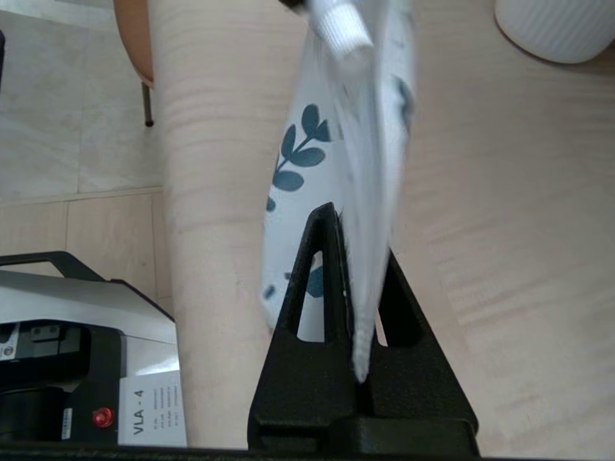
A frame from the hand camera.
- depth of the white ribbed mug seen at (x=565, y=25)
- ~28.9 cm
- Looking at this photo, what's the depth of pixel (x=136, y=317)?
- ~69.1 cm
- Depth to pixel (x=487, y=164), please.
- ~24.8 cm
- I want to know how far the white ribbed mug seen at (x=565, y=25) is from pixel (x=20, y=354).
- ~84.3 cm
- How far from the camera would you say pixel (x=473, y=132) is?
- ~26.2 cm
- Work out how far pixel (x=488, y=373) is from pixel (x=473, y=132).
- ~15.3 cm
